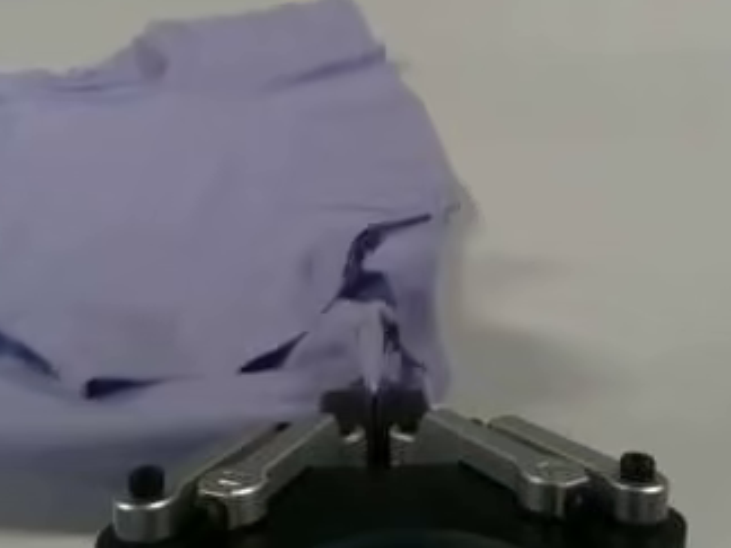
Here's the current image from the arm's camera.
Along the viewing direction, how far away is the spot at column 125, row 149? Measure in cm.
42.4 cm
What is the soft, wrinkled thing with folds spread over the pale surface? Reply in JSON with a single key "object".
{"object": "cloth"}
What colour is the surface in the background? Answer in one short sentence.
The surface is a pale greyish white.
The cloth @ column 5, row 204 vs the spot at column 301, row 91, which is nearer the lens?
the cloth @ column 5, row 204
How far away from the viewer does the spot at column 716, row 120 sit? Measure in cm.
43.8 cm
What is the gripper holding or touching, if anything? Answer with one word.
Fabric
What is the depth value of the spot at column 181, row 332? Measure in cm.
31.4 cm
